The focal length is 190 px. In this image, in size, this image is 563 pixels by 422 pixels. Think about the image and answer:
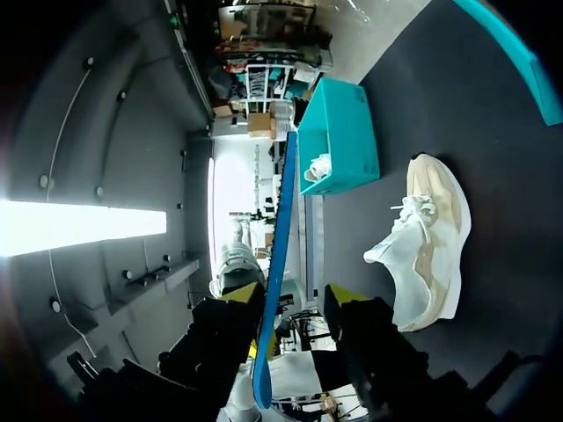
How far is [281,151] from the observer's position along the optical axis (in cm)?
350.9

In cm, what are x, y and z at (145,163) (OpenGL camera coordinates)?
(-289.2, 102.7, -264.0)

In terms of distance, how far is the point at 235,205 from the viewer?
4.78 m

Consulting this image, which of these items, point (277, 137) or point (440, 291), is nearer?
point (440, 291)

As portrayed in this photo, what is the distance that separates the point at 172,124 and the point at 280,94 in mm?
2721

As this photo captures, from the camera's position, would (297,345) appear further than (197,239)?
No

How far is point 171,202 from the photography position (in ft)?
12.62

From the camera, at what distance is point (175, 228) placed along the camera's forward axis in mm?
4061

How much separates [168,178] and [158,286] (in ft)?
8.36

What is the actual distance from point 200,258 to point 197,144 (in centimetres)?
329.0

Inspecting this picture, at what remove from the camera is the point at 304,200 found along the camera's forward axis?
1394mm

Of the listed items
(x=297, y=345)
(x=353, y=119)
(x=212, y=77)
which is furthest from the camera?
(x=212, y=77)

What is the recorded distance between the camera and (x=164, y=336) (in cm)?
260.9

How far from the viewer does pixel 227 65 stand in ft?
7.13

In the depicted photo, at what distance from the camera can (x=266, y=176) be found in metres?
4.82

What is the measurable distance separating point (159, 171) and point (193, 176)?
1365mm

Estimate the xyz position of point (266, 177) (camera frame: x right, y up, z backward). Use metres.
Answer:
(-0.715, 1.051, -4.819)
